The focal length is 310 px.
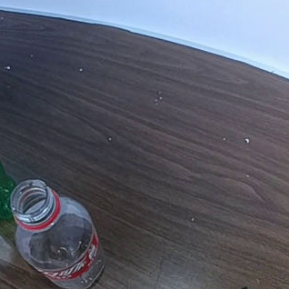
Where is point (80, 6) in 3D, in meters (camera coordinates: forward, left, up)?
(0.587, 0.125, 0.289)

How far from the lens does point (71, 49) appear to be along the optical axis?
0.52 metres

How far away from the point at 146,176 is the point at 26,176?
0.491ft

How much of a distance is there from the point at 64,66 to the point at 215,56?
0.26 meters

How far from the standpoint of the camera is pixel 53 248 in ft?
0.65

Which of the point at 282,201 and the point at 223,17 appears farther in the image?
the point at 223,17

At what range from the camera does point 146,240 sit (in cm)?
31.8

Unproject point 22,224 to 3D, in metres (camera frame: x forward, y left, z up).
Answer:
(0.178, 0.076, -0.051)

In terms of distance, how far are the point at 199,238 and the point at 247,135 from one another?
160mm

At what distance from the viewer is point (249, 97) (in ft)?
1.46

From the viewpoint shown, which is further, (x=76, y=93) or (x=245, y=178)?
(x=76, y=93)

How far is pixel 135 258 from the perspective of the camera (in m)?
0.30

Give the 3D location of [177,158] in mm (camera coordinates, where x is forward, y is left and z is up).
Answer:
(381, -41, -17)

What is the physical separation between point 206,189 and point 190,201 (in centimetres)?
2.5

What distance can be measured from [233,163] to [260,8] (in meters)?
0.26

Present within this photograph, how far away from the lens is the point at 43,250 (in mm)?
195

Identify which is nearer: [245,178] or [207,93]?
[245,178]

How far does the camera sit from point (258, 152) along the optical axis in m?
0.39

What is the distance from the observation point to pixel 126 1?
535mm

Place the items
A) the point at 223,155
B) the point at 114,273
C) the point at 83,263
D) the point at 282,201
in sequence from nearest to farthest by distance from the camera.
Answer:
the point at 83,263 < the point at 114,273 < the point at 282,201 < the point at 223,155

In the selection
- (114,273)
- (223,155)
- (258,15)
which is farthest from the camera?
(258,15)

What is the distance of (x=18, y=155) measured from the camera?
0.38 m

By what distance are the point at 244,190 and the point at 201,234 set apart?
0.08m
